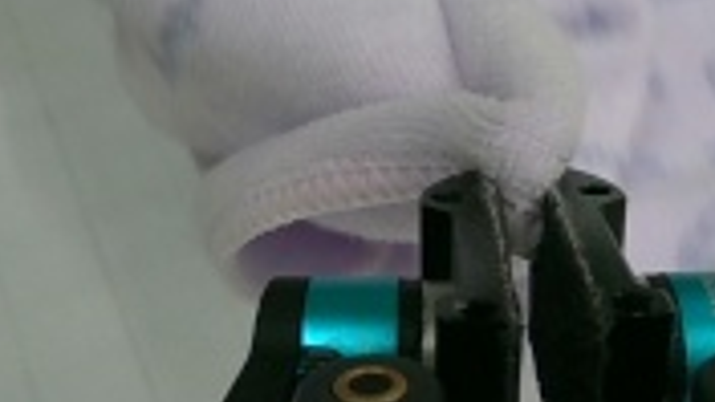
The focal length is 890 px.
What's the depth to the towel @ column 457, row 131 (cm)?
13.1 centimeters.
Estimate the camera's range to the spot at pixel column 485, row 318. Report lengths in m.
0.080 meters.
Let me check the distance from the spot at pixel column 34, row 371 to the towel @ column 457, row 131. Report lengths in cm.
12.6 centimeters.
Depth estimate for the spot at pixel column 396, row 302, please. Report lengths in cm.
8.5 centimeters.
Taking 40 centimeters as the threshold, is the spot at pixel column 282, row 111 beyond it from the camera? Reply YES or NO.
NO.
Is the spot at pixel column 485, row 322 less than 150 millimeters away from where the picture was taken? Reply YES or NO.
YES.
